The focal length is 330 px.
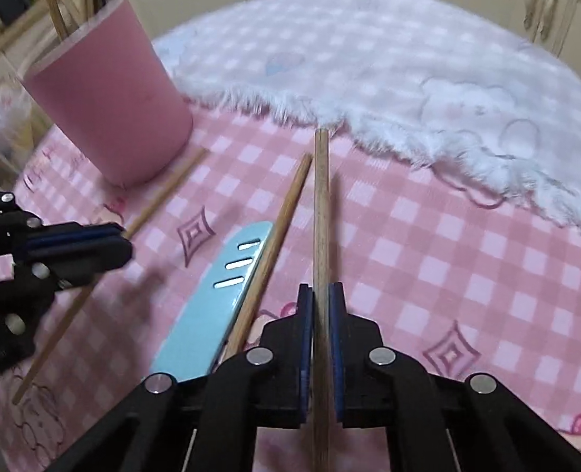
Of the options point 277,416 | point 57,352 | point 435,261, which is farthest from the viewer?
point 57,352

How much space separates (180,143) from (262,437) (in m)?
0.182

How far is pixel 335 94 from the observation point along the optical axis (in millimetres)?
193

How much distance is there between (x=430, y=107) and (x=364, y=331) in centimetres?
14.4

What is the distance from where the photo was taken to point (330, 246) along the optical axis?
156mm

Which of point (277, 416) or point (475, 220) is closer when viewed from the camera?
point (277, 416)

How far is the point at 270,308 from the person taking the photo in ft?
0.491

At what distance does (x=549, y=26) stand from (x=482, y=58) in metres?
0.495

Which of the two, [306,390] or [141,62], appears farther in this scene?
[141,62]

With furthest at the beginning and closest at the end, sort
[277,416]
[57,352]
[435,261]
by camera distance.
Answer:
1. [57,352]
2. [435,261]
3. [277,416]

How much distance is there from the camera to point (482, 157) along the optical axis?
145 millimetres

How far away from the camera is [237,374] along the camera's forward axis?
77 mm

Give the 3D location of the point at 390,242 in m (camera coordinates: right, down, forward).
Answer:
(0.047, 0.003, 0.149)

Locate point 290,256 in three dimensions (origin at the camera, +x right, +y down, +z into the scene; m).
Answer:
(0.000, 0.010, 0.158)

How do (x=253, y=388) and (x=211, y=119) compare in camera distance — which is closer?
(x=253, y=388)

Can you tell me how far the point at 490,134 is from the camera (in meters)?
0.153

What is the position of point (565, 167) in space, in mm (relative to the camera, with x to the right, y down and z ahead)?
(157, -36, 134)

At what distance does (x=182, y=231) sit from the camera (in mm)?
180

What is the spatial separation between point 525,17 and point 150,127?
28.64 inches

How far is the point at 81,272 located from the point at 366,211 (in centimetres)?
13.8

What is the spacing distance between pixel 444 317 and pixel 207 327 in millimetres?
108

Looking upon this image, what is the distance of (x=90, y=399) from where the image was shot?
0.148m

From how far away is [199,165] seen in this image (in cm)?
19.8
